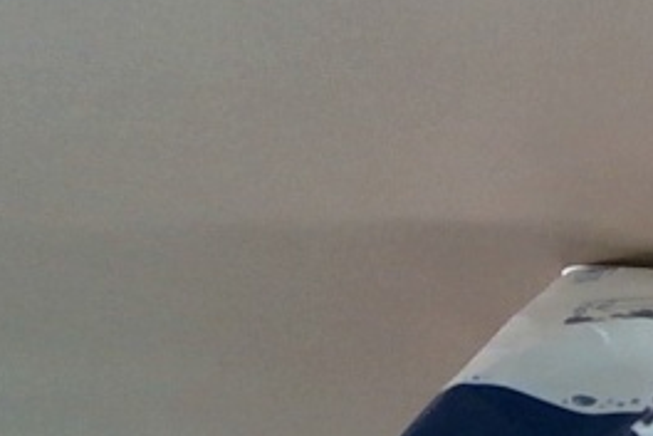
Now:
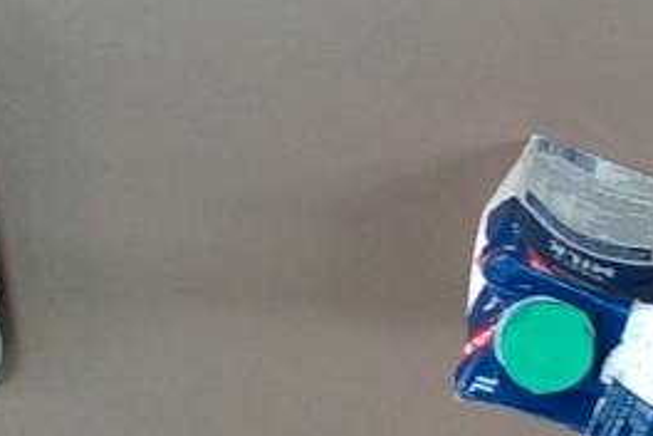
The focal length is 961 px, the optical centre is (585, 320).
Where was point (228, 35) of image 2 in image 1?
[4, 66]
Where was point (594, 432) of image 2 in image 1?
out of view
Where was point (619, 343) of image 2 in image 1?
out of view
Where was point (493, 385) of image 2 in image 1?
out of view
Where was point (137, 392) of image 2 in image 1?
out of view
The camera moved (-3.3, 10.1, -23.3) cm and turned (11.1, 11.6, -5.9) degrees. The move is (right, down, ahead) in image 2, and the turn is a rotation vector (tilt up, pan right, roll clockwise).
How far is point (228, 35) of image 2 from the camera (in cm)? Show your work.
Match in image 1: (4, 66)
Lens distortion: too large to triangulate
Estimated depth ~ 47.5 cm
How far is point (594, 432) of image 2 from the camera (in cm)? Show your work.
Match in image 1: out of view, so can't triangulate
Estimated depth ~ 33.2 cm
